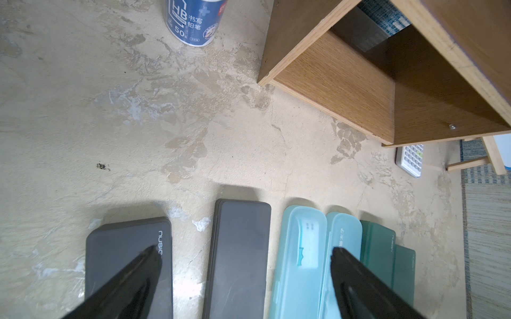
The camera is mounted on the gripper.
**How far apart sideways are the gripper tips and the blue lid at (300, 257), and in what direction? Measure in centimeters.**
right: 7.4 centimeters

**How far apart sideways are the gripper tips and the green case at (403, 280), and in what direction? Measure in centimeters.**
right: 28.7 centimeters

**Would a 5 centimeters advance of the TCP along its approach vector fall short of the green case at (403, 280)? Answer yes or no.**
yes

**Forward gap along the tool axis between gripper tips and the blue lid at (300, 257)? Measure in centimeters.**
approximately 10.0 centimeters

